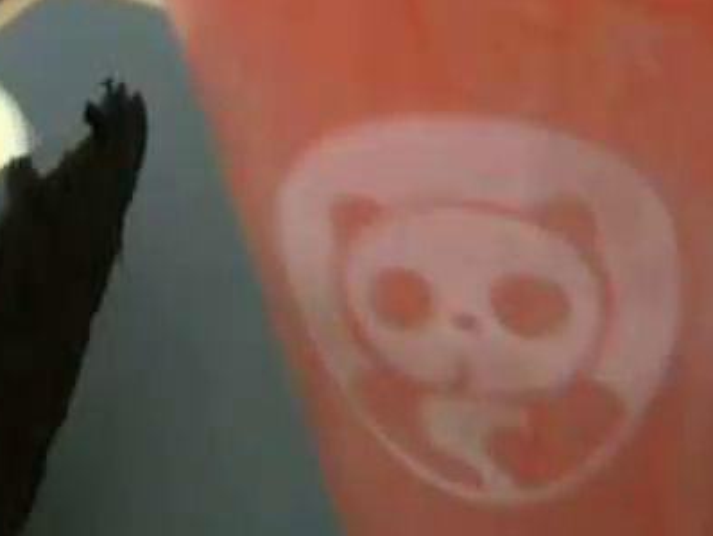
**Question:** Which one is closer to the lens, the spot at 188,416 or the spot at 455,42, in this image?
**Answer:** the spot at 455,42

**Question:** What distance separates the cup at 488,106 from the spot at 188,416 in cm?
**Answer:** approx. 20.1 centimetres

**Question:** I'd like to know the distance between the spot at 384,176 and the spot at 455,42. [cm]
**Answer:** approx. 1.2 centimetres

